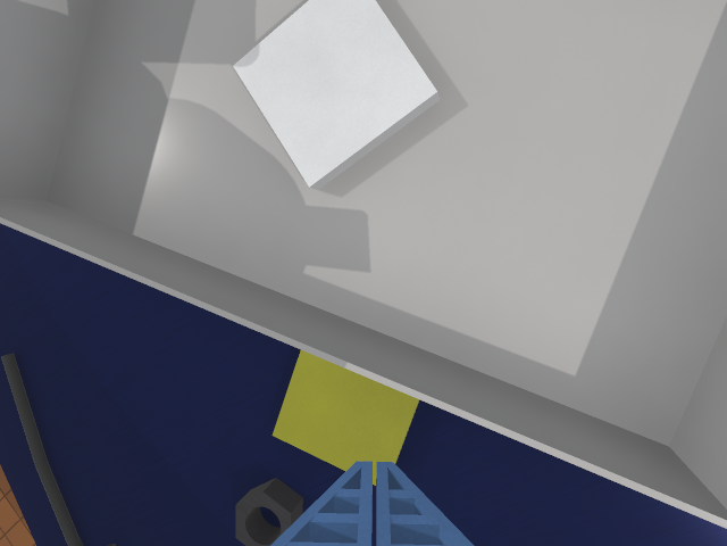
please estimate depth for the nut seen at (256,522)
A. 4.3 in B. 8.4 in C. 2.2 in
B
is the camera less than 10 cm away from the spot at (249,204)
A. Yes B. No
B
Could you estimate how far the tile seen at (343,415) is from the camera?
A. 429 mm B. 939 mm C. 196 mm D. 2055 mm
C
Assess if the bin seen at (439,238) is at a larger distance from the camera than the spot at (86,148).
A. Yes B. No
B
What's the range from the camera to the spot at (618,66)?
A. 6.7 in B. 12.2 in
A
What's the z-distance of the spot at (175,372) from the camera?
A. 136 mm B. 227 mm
B
